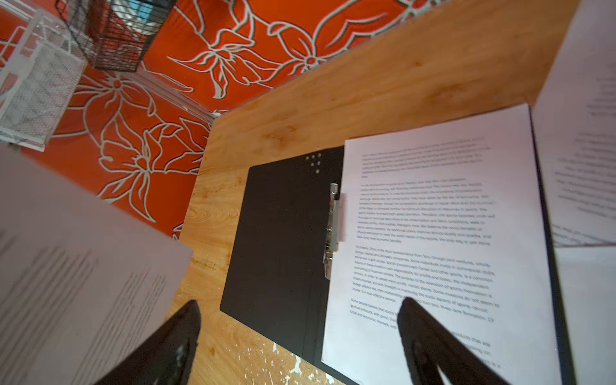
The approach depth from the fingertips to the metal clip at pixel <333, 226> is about 202mm.
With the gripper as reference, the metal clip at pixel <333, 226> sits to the right.
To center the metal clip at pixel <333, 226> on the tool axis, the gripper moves 52mm right and 109mm down.
